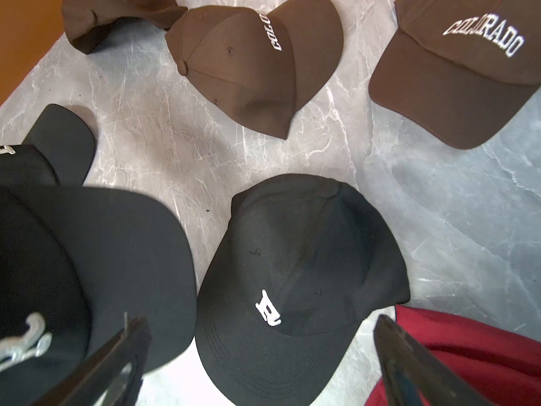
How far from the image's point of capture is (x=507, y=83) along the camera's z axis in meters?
0.260

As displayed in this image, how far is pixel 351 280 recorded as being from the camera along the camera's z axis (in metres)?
0.193

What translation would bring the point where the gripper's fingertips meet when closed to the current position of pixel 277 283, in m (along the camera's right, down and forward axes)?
(0.008, 0.013, 0.094)

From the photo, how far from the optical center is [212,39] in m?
0.252

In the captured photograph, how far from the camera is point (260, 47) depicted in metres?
0.262

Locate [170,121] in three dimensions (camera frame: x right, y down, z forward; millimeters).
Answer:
(-158, -120, 350)

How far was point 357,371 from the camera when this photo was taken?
0.804 feet

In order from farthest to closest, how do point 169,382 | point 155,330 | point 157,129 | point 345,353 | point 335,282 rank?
point 157,129 → point 169,382 → point 345,353 → point 335,282 → point 155,330

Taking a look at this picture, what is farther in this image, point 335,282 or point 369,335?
point 369,335

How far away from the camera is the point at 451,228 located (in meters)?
0.260

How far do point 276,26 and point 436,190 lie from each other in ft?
0.886

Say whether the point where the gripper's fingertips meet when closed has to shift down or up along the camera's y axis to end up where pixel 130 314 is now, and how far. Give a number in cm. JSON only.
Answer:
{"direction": "down", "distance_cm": 2.3}

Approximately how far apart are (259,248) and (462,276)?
0.722ft

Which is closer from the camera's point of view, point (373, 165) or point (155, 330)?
point (155, 330)

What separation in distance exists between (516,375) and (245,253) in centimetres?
20.9

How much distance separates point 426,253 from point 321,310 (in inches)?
5.32

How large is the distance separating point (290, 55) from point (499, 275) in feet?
1.078

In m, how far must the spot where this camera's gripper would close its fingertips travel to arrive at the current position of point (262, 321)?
0.170

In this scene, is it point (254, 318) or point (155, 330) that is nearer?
point (155, 330)

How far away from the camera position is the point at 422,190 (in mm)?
273

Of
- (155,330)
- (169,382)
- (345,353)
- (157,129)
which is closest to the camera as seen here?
(155,330)

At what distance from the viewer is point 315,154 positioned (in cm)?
30.3

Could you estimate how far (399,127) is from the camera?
0.294 meters

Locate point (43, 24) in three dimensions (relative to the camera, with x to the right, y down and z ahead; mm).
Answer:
(-465, -342, 438)

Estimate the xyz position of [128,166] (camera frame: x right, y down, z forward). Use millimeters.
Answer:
(-222, -53, 344)

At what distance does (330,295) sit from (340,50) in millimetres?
303

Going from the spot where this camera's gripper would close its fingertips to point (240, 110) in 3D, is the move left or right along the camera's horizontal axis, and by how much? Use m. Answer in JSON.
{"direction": "left", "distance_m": 0.034}
